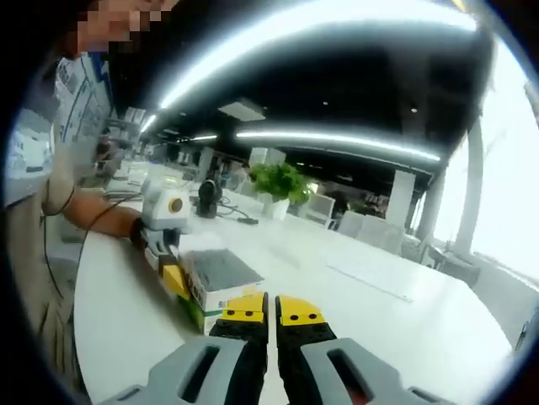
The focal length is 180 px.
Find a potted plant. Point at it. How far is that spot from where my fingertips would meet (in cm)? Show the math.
Where the fingertips would meet: at (293, 280), depth ~ 12.8 cm
Potted plant: at (280, 180), depth ~ 91.2 cm
Ahead = object depth - fingertip depth = 91.2 - 12.8 = 78.4 cm
Right of the fingertips ~ -0.3 cm
Down from the fingertips ~ -19.4 cm
Total distance = sqrt(ahead**2 + right**2 + down**2) = sqrt(78.4**2 + (-0.3)**2 + (-19.4)**2) = 80.8 cm
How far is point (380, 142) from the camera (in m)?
3.164
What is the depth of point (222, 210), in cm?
82.9
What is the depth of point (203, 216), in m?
0.621
